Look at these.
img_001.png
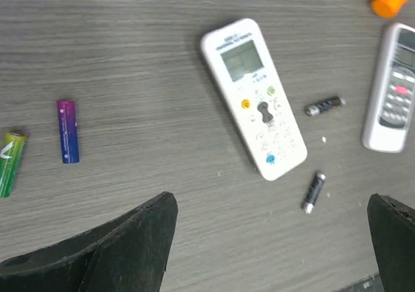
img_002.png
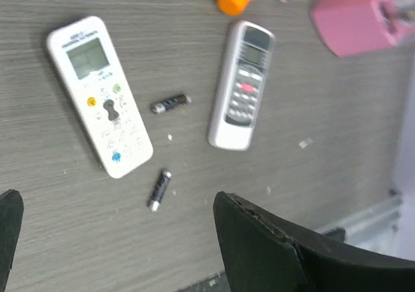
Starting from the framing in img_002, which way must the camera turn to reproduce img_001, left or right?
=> Left.
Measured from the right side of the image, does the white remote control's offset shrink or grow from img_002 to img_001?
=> Shrink.
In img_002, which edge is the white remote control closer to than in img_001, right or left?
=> Left.
